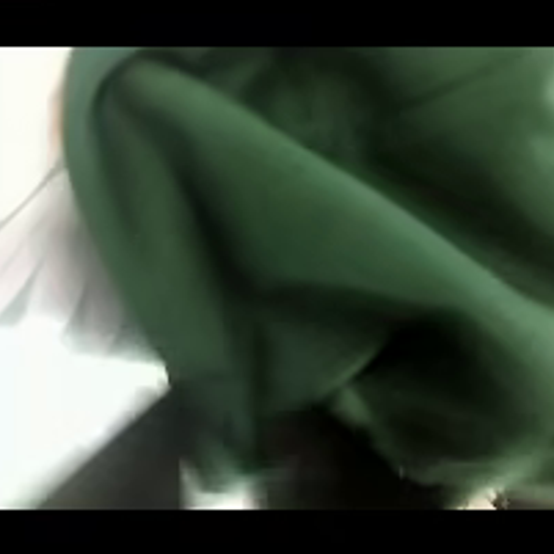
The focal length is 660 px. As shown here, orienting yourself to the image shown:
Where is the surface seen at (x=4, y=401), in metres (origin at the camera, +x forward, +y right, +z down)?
(0.163, -0.068, 0.031)

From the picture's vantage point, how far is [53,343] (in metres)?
0.166

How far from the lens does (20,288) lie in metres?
0.151

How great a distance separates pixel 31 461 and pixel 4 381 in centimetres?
3.1

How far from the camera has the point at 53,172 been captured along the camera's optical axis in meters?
0.144

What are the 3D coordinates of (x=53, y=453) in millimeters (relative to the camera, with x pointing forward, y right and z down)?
(183, -63, 50)

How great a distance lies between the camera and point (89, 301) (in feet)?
0.550

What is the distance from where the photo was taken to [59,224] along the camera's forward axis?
0.151 meters

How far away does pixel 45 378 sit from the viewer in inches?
6.66

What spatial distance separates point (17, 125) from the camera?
0.133 m

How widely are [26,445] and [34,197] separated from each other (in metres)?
0.072

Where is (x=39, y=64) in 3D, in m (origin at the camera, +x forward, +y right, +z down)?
(0.131, -0.047, -0.043)

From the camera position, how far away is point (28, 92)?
5.20 inches

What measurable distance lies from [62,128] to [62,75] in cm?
1.1

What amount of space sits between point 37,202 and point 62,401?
6.0cm

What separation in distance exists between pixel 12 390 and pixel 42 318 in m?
0.021

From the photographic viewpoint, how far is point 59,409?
0.177 meters

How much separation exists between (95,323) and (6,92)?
0.065m
